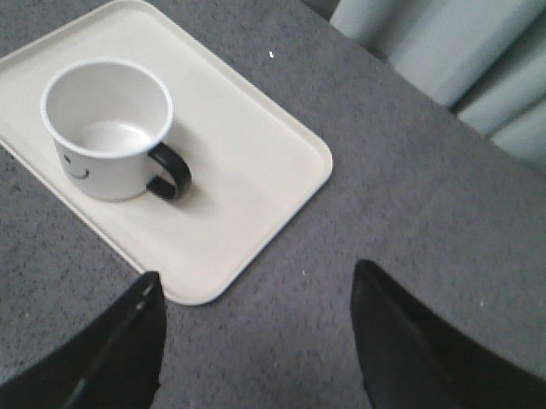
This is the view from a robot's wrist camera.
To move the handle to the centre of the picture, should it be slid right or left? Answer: Right.
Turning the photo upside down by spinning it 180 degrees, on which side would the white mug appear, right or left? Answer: Right.
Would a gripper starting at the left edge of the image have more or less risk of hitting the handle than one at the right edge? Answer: More.
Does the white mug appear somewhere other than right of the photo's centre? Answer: Yes.
